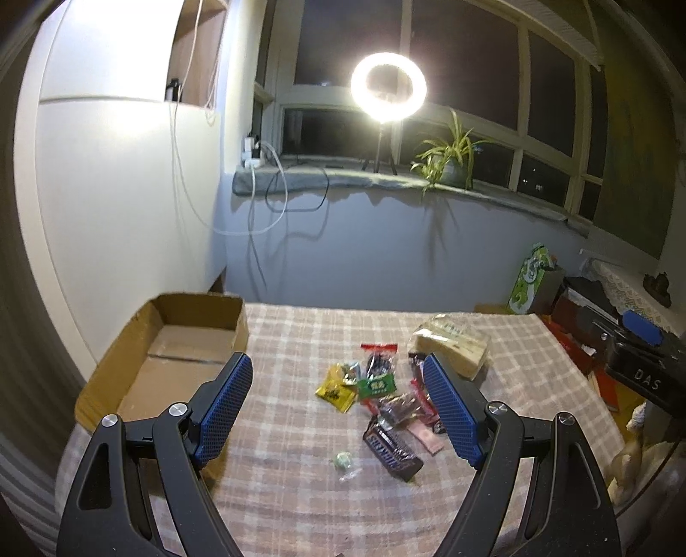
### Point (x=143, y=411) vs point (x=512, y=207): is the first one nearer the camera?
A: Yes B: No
A

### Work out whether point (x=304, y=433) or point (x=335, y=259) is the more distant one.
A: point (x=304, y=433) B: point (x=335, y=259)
B

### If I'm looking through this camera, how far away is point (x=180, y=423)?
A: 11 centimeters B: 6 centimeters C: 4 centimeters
B

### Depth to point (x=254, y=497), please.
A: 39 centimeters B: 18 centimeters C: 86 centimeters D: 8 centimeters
B

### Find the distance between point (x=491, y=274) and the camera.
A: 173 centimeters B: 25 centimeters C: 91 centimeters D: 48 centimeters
C

